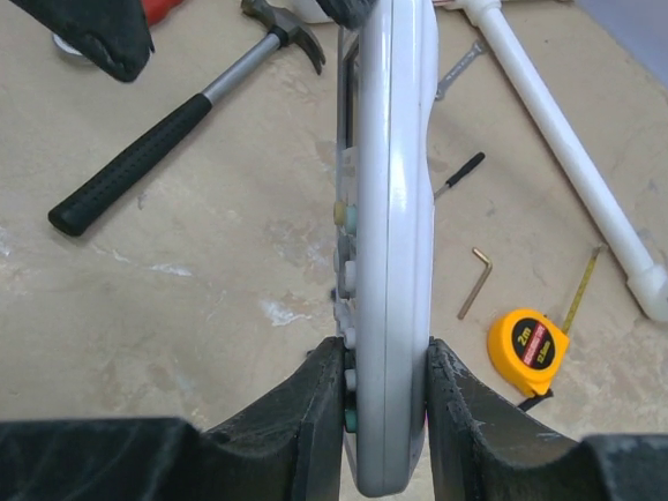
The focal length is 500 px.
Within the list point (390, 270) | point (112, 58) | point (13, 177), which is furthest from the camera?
point (13, 177)

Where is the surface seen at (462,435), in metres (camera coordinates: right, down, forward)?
(0.020, 0.028, 0.074)

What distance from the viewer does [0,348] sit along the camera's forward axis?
0.915 feet

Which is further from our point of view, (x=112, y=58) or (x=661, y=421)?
(x=661, y=421)

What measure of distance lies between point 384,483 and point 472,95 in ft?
1.387

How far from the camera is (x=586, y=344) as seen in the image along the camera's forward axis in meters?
0.398

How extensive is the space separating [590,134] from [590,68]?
0.103m

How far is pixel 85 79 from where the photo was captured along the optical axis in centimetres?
35.3

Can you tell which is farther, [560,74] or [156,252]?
[560,74]

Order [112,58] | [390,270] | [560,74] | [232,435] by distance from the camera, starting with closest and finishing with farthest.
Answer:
[232,435] < [390,270] < [112,58] < [560,74]

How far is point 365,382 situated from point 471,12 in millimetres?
482

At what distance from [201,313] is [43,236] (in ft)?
0.319

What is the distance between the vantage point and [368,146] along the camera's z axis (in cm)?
11.3

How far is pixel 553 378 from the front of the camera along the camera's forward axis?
376 millimetres

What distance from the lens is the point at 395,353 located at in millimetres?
117

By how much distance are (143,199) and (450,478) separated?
296 millimetres

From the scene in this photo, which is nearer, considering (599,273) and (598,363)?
(598,363)

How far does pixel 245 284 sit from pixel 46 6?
214 millimetres

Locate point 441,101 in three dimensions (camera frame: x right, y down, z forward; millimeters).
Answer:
(98, -136, 452)

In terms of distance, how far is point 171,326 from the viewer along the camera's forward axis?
12.11 inches

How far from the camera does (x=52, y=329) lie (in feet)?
0.947

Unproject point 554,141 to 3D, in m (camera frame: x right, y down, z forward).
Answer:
(0.211, -0.105, 0.461)

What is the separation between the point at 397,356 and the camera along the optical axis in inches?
4.59
